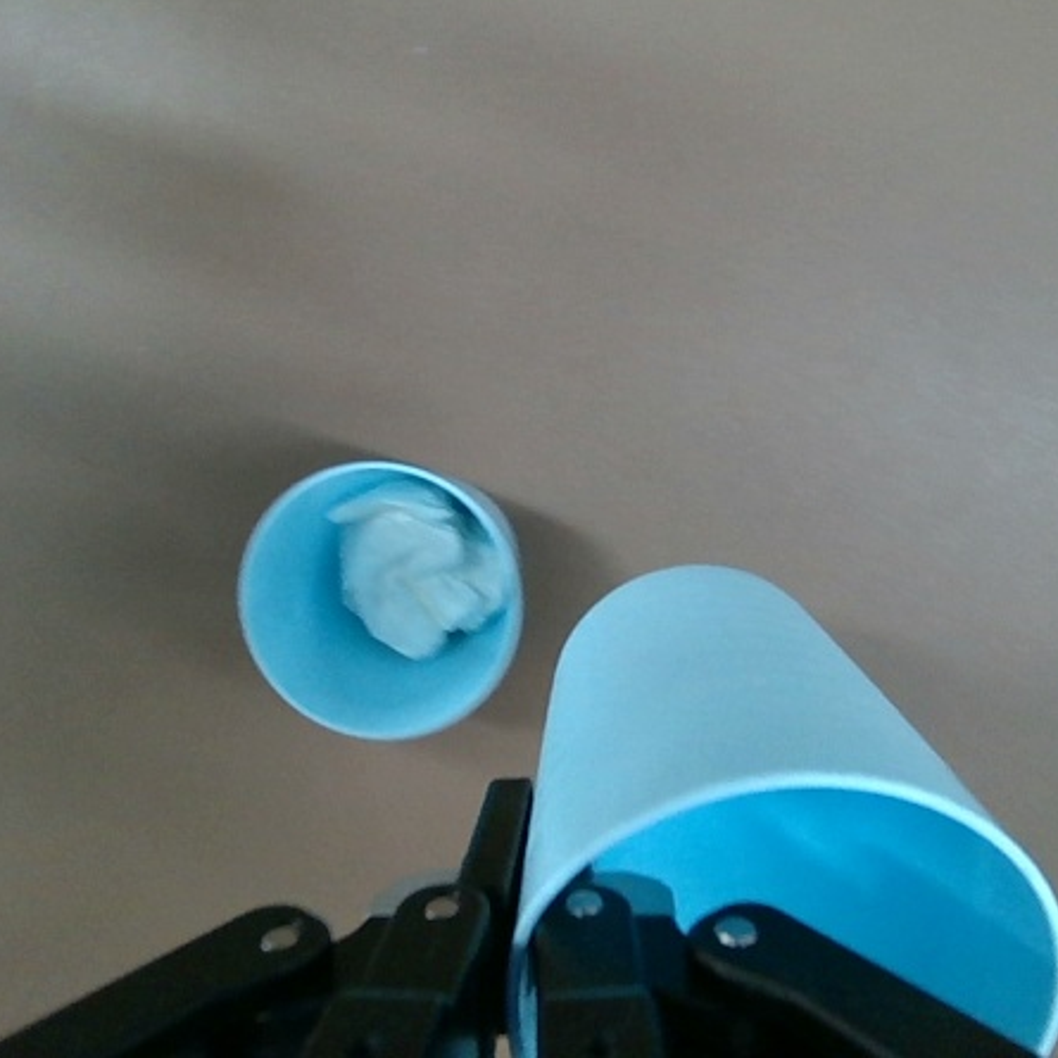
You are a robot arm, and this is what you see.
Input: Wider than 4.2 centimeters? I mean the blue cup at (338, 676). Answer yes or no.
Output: Yes
